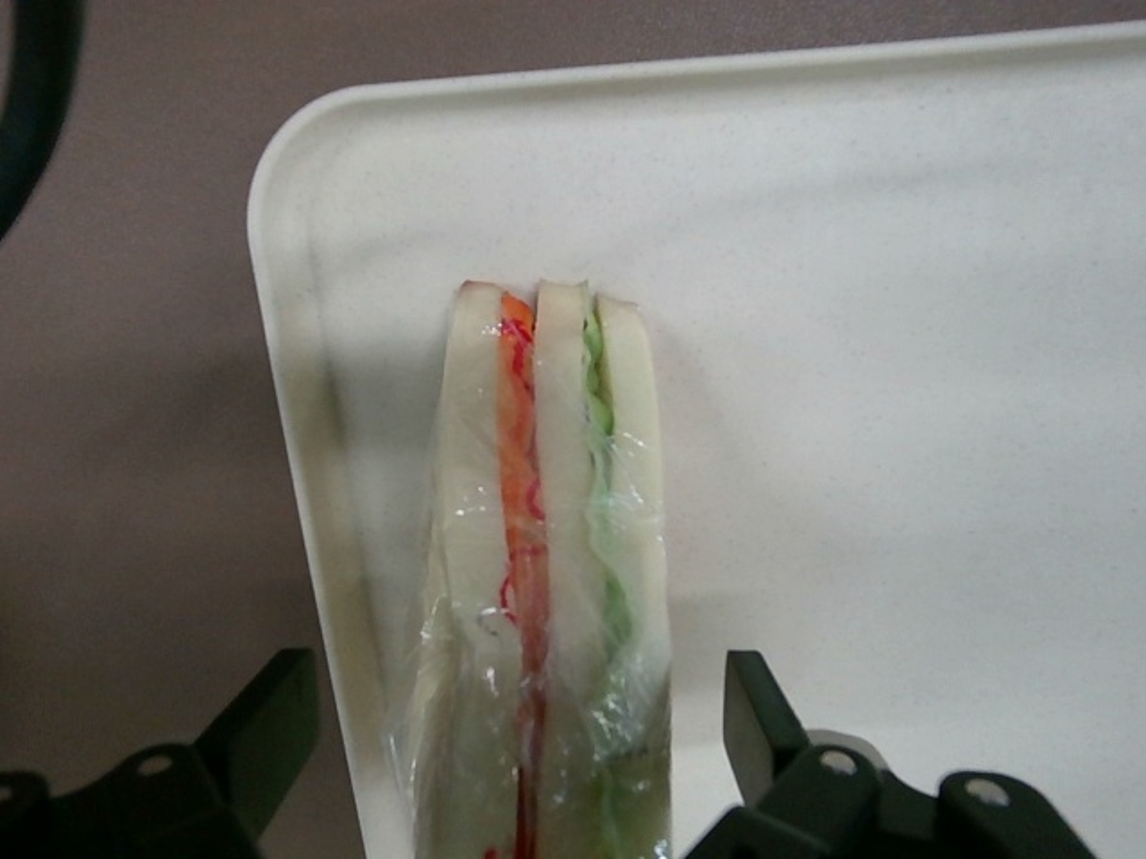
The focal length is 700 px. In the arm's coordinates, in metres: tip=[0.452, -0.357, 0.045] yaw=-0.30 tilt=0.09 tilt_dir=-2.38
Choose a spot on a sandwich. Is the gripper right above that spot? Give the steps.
Sandwich: pixel (552, 519)
Spot straight below the gripper: (526, 661)
Gap right in the image ≈ 0.007 m
Gap up in the image ≈ 0.037 m
Image right, in the arm's axes = (cos(yaw), sin(yaw)) = (cos(-0.30), sin(-0.30)) = (0.955, -0.296)
Image up, in the arm's axes = (-sin(yaw), cos(yaw)) = (0.296, 0.955)
Move = gap right × image right + gap up × image up = 0.007 × (0.955, -0.296) + 0.037 × (0.296, 0.955) = (0.018, 0.033) m
New position = tip + move = (0.452, -0.357) + (0.018, 0.033) = (0.470, -0.324) m
Distance to move = √(0.018² + 0.033²) = 0.038 m
Lined up (within 0.02 m)? 0.038 ≥ 0.02, so no
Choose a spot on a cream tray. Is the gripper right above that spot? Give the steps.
Cream tray: pixel (896, 323)
Spot straight below the gripper: (526, 661)
Gap right in the image ≈ 0.095 m
Gap up in the image ≈ 0.074 m
Image right, in the arm's axes = (cos(yaw), sin(yaw)) = (cos(-0.30), sin(-0.30)) = (0.955, -0.296)
Image up, in the arm's axes = (-sin(yaw), cos(yaw)) = (0.296, 0.955)
Move = gap right × image right + gap up × image up = 0.095 × (0.955, -0.296) + 0.074 × (0.296, 0.955) = (0.113, 0.043) m
New position = tip + move = (0.452, -0.357) + (0.113, 0.043) = (0.565, -0.314) m
Distance to move = √(0.113² + 0.043²) = 0.121 m
Lined up (within 0.02 m)? 0.121 ≥ 0.02, so no
